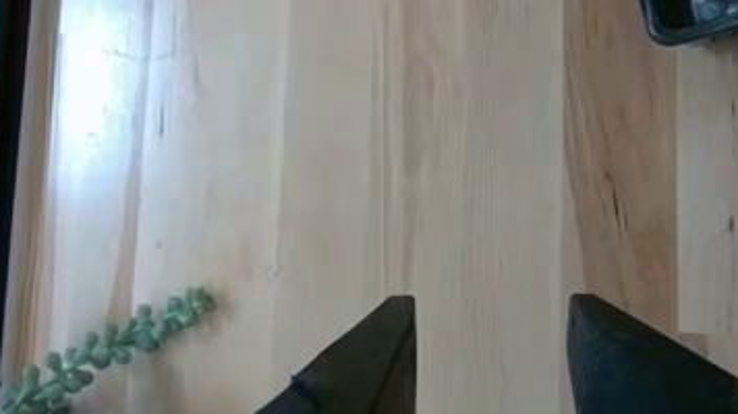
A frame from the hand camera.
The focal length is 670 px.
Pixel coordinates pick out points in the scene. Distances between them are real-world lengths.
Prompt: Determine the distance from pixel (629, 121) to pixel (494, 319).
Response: 9.7 centimeters

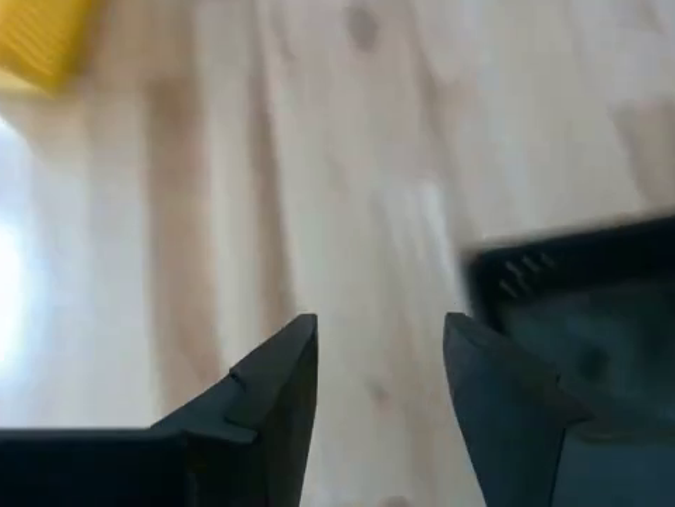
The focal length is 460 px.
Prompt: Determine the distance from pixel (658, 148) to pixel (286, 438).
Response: 24.9 centimeters

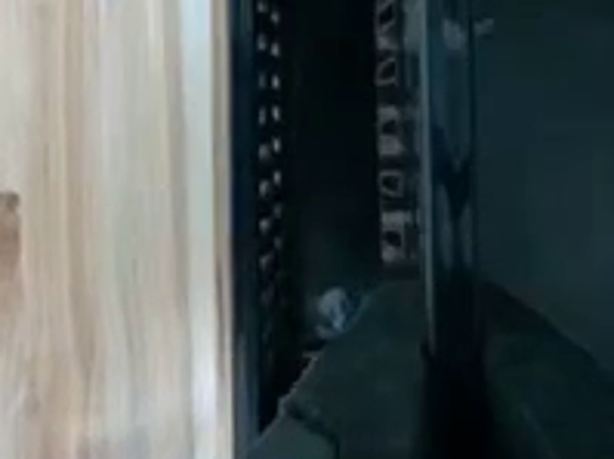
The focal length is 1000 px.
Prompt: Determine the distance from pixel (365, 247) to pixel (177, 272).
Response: 4.5 centimeters

